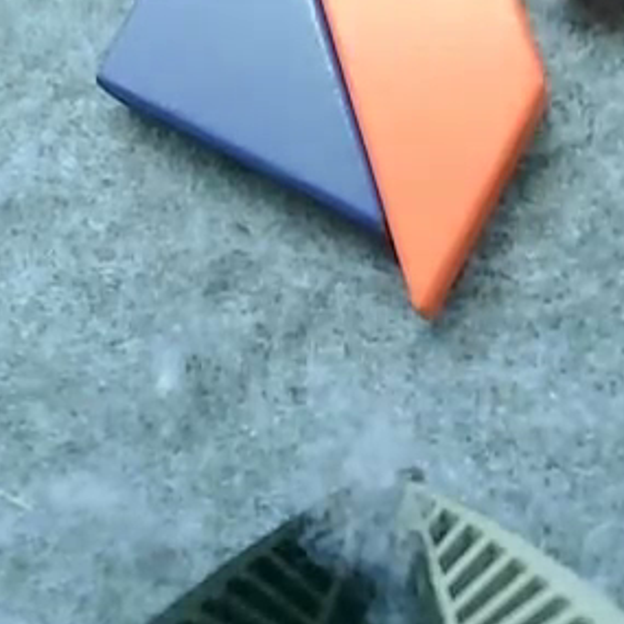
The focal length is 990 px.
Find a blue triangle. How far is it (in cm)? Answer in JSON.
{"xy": [222, 53], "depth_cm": 13.7}
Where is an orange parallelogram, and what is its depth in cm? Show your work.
Pixel: (425, 16)
Edge pixels: (351, 92), (531, 39)
Span in pixels = sqrt((531 - 351)^2 + (92 - 39)^2) = 188 px
Actual span: about 2.5 cm
Depth = focal length * actual span / span in pixels = 990 * 2.5 / 188 = 13.2 cm
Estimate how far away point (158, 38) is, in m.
0.14
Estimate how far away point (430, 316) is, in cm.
13.6
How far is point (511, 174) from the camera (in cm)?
13.9
